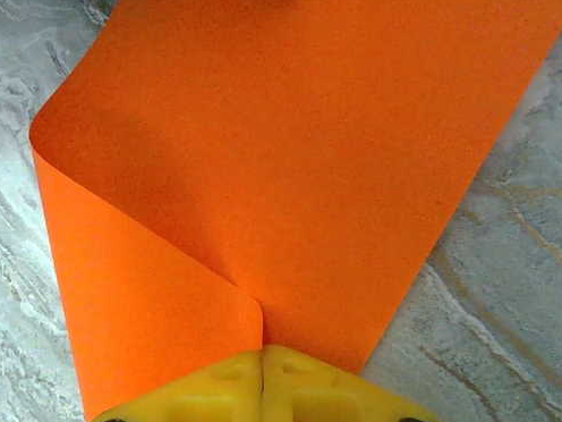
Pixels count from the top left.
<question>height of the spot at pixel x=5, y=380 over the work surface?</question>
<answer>0 millimetres.</answer>
